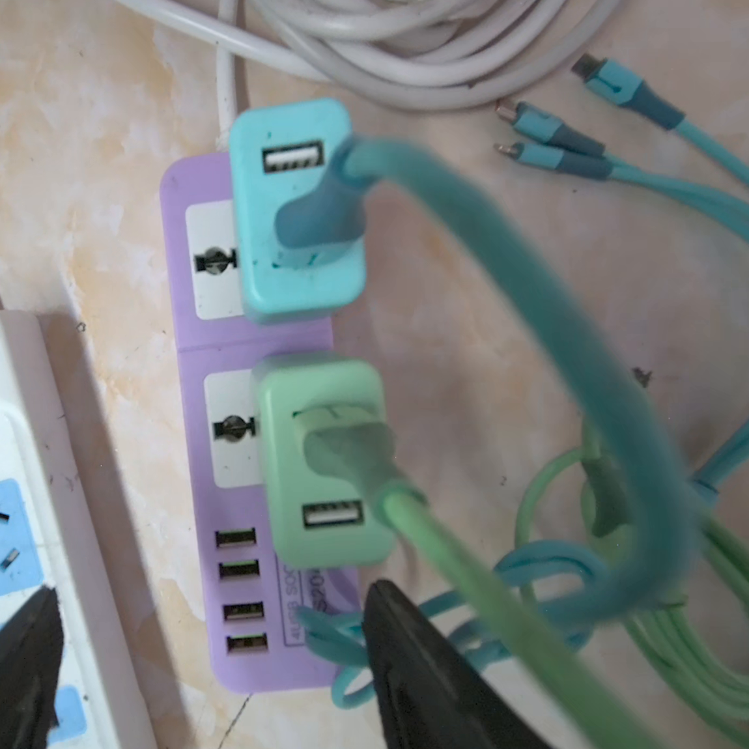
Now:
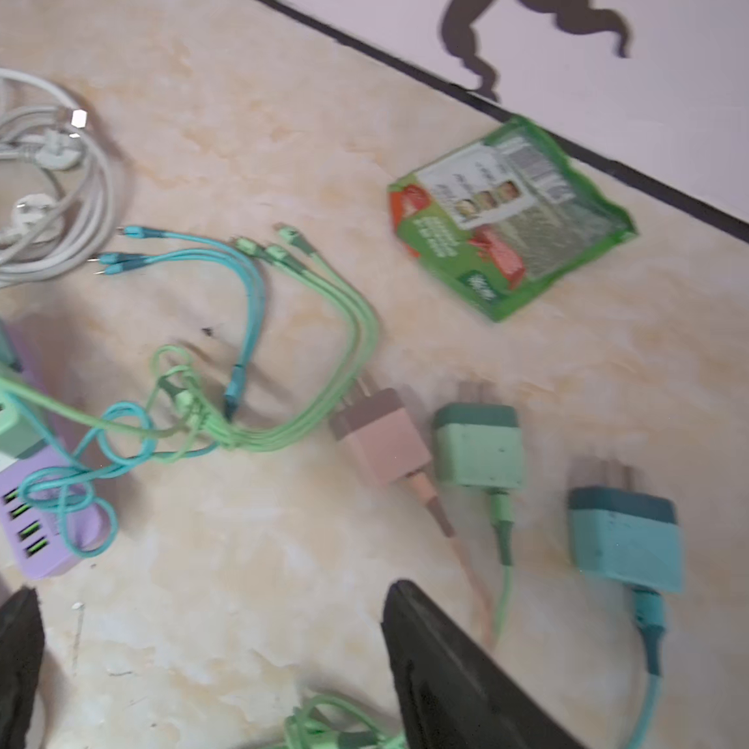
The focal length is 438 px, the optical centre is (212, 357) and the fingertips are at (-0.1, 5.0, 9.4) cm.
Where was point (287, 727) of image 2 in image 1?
out of view
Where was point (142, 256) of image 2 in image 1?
[604, 154]
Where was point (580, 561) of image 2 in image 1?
out of view
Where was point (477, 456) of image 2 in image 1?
out of view
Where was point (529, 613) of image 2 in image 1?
out of view
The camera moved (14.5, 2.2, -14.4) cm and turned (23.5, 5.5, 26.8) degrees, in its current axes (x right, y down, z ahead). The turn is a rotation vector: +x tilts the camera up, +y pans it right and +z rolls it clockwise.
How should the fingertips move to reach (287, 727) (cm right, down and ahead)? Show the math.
Same point in image 1: out of view, so can't triangulate
Depth ≈ 21.9 cm
Right of the camera ≈ 3.8 cm
Down from the camera ≈ 17.4 cm
Offset = (right, down, depth) − fingertips = (3.8, 17.4, 21.9) − (-0.1, 5.0, 9.4) = (3.9, 12.4, 12.5) cm
Between the fingers? no
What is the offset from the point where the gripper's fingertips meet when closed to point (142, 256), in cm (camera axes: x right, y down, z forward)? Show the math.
Same point in image 1: (604, 154)
Lens distortion: small
Corrected for the turn = (604, 154) rotated by (-23.5, -5.5, -26.8) degrees = (419, 235)
Parallax in x = 419 − 142 = 277 px
Pixels from centre = 419 − 212 = 207 px
Depth = (focal length × move right − pixels from centre × move ahead) / parallax = (438 × 14.5 − 207 × (-14.4)) / 277 = (6351 − (-2980.8)) / 277 = 9331.8 / 277 = 33.7 cm
Right of the camera ≈ -5.4 cm
Down from the camera ≈ -7.3 cm
Offset = (right, down, depth) − fingertips = (-5.4, -7.3, 33.7) − (-0.1, 5.0, 9.4) = (-5.3, -12.3, 24.3) cm
Between the fingers? no
